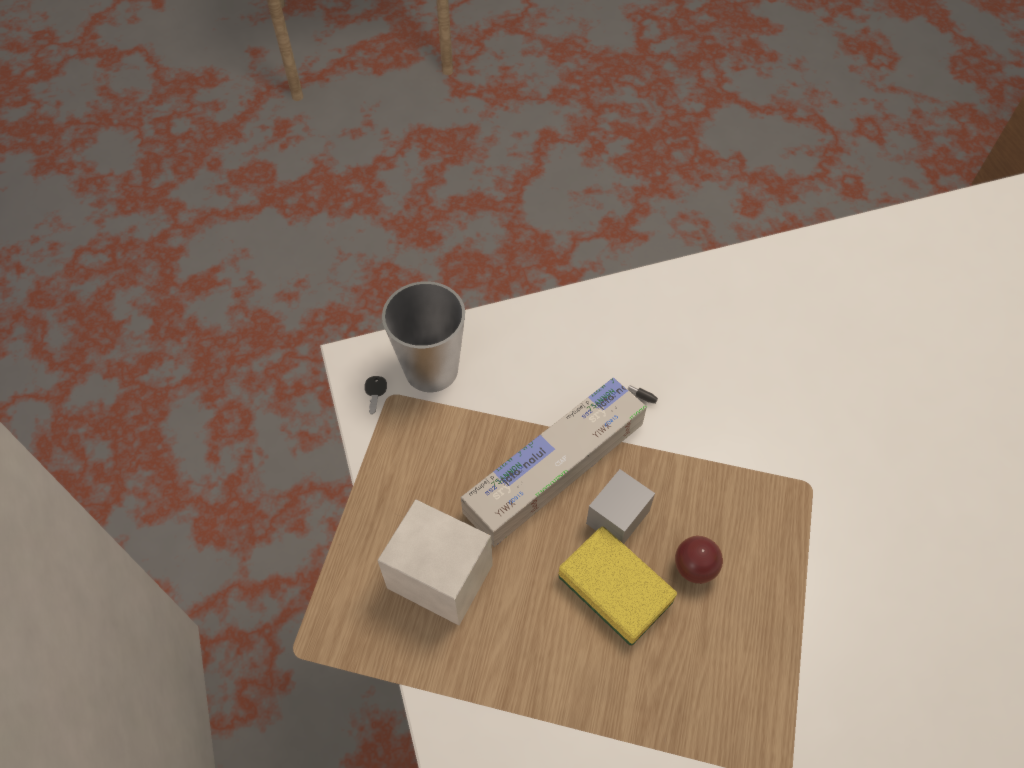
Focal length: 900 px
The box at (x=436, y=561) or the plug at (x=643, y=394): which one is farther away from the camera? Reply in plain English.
It's the plug.

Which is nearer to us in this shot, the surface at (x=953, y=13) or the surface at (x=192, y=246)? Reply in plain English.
Going with the surface at (x=192, y=246).

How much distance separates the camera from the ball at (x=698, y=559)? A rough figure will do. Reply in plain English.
It's 0.80 m away.

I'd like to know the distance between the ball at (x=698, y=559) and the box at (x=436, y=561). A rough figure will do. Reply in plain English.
Approximately 0.23 m.

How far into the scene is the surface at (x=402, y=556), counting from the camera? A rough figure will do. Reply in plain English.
0.77 m or so.

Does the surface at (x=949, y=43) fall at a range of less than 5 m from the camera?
Yes

